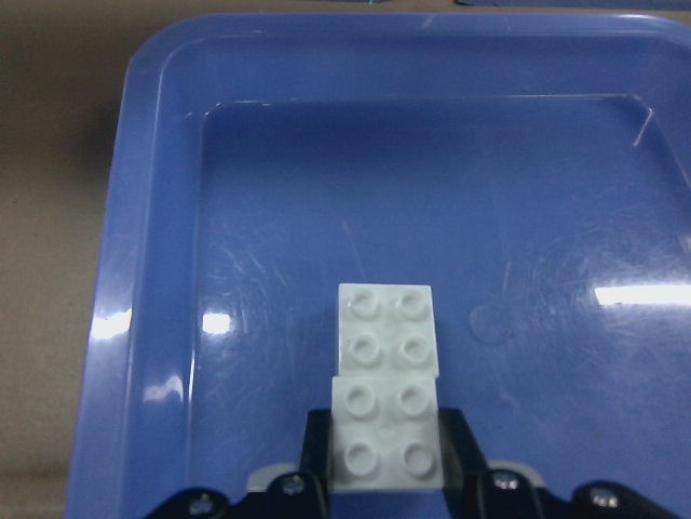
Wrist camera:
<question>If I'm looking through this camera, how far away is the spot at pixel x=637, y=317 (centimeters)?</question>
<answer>Approximately 19.6 centimeters.</answer>
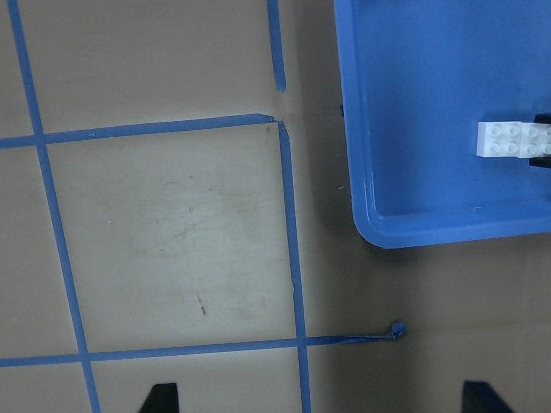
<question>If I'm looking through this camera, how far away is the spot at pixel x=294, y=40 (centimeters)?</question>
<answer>Approximately 43.3 centimeters.</answer>
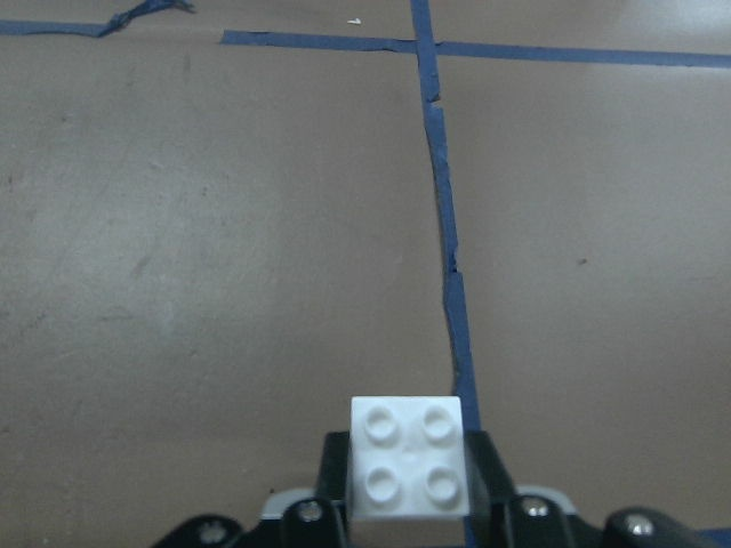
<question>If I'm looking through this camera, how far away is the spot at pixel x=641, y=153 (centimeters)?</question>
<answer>Approximately 26.3 centimeters.</answer>
